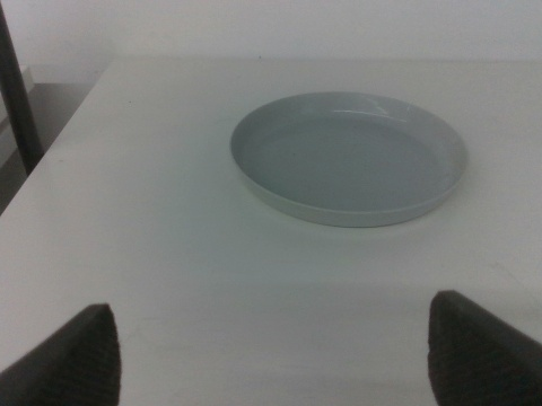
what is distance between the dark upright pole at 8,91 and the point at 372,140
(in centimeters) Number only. 30.0
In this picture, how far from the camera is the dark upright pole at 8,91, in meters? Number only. 0.405
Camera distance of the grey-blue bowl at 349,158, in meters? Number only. 0.423
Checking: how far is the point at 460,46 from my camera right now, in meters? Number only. 0.578
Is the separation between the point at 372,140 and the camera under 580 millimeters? Yes.
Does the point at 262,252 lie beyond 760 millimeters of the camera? No.
